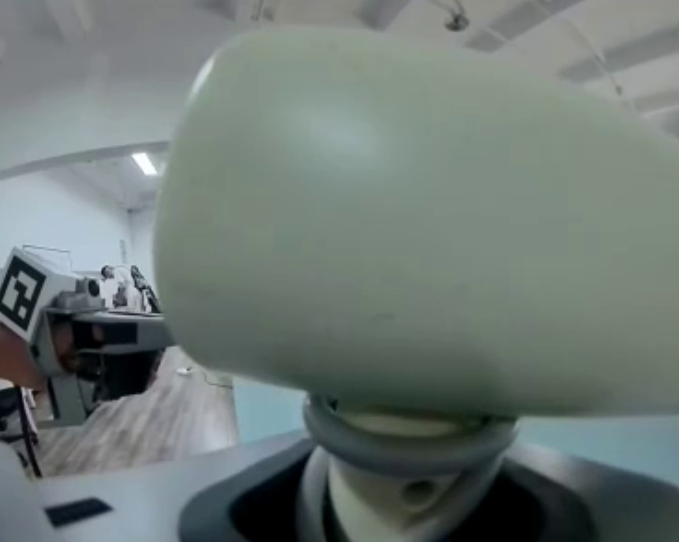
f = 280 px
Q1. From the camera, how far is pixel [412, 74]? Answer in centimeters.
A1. 6.1 centimeters

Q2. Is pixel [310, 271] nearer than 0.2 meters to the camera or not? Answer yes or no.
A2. Yes

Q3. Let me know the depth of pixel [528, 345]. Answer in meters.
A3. 0.054 meters

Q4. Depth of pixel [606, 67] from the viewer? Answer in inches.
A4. 92.9 inches

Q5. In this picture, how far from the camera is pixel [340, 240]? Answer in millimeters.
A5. 63 millimeters

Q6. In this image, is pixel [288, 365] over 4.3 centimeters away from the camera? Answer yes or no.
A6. Yes

